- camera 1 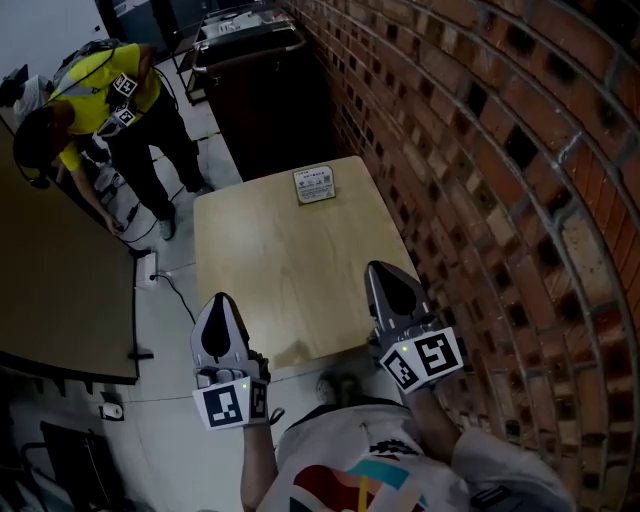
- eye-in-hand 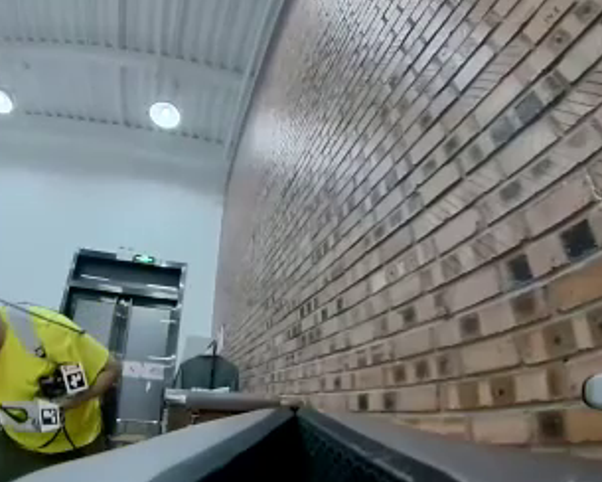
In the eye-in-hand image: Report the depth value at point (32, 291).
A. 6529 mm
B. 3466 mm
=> B
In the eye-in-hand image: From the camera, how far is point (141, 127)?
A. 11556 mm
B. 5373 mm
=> B
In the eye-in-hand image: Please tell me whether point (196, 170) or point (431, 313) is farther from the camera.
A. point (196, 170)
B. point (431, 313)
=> A
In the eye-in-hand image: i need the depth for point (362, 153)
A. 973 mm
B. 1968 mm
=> A
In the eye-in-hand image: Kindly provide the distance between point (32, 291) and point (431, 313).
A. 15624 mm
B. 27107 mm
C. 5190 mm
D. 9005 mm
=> C
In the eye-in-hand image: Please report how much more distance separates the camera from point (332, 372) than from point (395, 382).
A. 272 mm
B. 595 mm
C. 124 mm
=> A
